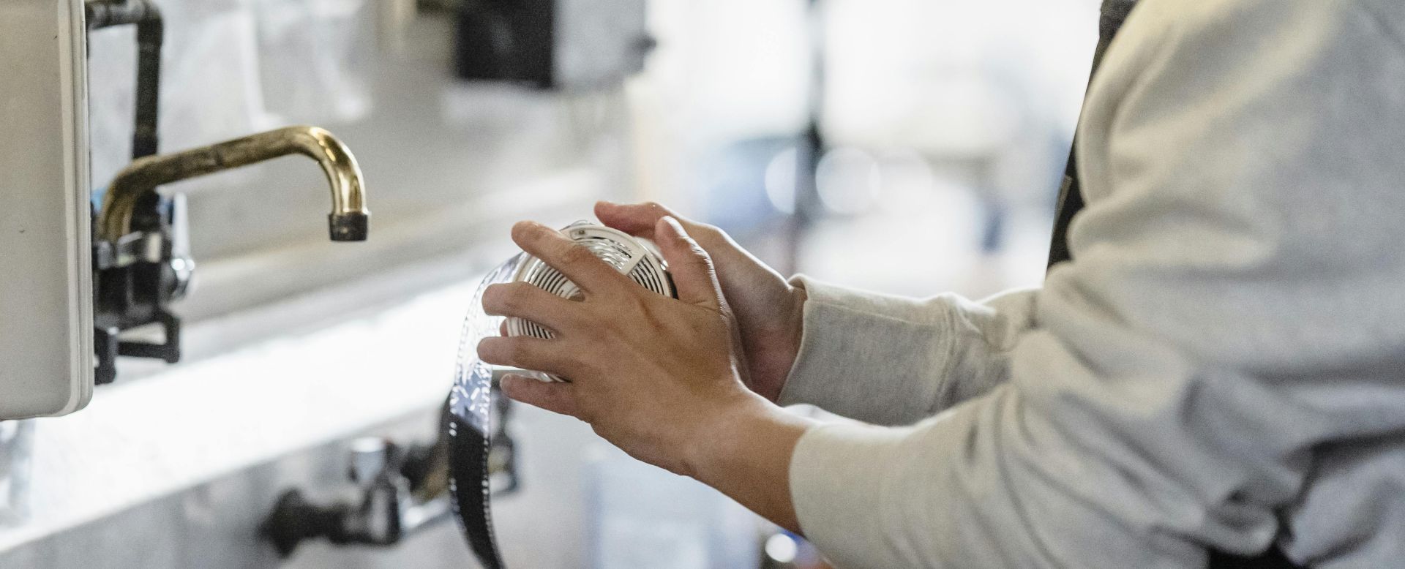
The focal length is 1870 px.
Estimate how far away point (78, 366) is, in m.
1.11
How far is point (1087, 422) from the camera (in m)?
0.97
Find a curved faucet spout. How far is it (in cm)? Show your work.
Position in the image: (235, 158)
Endpoints: (108, 189), (358, 172)
Span in pixels = √((358 − 108)² + (189 − 172)²) = 251 px
Real span ≈ 16.5 cm
Depth = focal length × real span / span in pixels = 1870 × 16.5 / 251 = 122.9 cm
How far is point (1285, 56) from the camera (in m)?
0.94
